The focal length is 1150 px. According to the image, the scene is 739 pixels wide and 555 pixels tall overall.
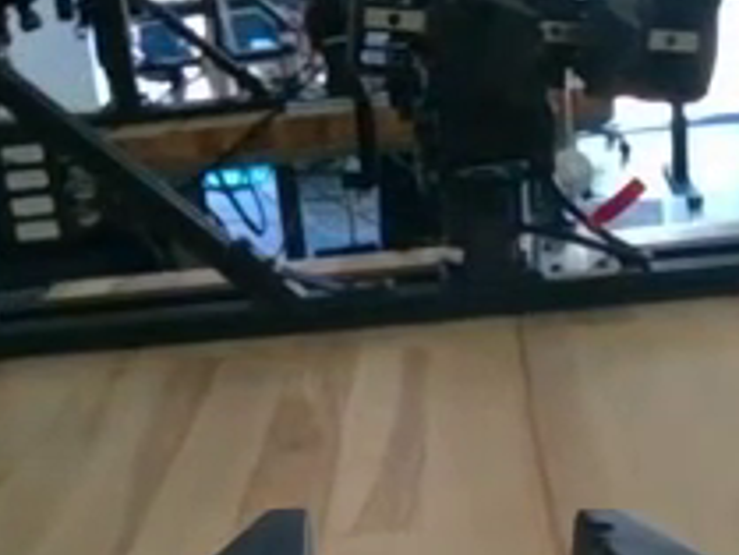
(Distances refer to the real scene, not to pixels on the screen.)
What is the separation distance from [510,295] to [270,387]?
177 millimetres

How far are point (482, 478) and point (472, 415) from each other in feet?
0.258

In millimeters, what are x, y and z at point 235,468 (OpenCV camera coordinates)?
(-67, 96, 573)

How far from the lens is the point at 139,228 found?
0.846 m

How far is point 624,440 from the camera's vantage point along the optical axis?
55.8 centimetres

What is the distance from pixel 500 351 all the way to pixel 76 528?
28.2cm

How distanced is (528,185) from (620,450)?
0.242m

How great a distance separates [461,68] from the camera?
1.854ft

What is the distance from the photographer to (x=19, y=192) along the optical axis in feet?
2.682

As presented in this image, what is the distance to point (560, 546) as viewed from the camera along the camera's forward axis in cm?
46.6

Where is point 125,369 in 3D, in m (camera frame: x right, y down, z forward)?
(-0.156, 0.060, 0.735)

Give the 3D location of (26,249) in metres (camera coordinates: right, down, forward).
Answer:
(-0.248, -0.019, 0.835)

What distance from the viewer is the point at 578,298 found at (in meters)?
0.753

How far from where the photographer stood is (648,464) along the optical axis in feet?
1.736

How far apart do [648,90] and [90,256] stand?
17.78 inches

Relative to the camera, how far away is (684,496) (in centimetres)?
49.5

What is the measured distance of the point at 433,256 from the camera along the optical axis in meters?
0.793

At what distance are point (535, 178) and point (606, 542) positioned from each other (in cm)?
64.2
